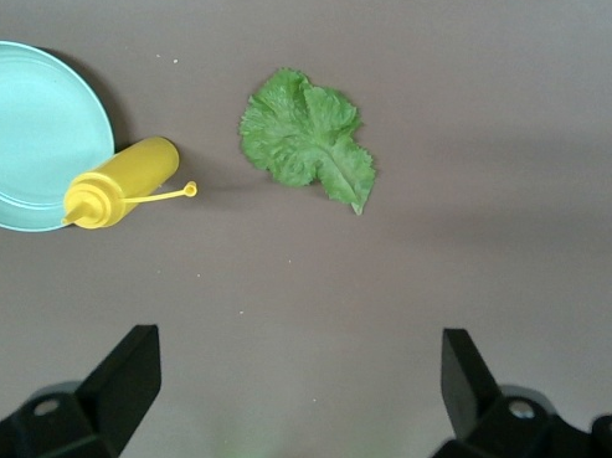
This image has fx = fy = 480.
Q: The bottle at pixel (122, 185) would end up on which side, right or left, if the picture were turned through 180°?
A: right
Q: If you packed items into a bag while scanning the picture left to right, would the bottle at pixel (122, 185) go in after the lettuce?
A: no
